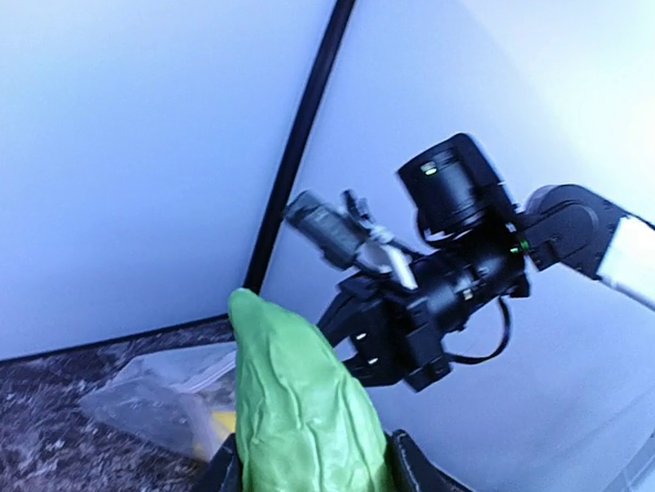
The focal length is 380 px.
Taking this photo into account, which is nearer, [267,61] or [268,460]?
[268,460]

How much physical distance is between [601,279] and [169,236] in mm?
623

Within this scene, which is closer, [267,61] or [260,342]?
[260,342]

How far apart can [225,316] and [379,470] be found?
77.6cm

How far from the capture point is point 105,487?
1.087 ft

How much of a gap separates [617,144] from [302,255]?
617mm

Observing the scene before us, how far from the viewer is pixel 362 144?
69.6cm

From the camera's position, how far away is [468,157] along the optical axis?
0.867 ft

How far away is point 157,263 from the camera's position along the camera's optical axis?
0.625 metres

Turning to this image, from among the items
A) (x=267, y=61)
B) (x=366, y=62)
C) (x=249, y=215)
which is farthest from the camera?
(x=249, y=215)

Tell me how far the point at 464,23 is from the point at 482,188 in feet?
1.519

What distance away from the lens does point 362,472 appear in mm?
71

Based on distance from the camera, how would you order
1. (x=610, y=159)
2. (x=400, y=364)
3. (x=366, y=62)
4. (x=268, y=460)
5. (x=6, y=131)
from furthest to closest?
1. (x=366, y=62)
2. (x=610, y=159)
3. (x=6, y=131)
4. (x=400, y=364)
5. (x=268, y=460)

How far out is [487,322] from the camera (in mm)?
568

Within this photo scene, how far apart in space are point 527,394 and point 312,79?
2.328ft

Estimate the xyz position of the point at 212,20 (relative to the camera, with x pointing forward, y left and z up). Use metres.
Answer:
(0.506, 0.177, 0.356)

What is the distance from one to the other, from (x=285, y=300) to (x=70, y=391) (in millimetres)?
480

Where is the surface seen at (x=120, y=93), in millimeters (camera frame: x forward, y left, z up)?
(450, 289, 216)

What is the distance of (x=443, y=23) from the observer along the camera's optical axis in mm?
576

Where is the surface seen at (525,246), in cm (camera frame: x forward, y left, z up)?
(25.2, -14.5, 0.0)

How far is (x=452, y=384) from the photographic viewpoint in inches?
23.83

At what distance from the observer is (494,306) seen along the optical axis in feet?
1.840

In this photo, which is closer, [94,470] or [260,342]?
[260,342]
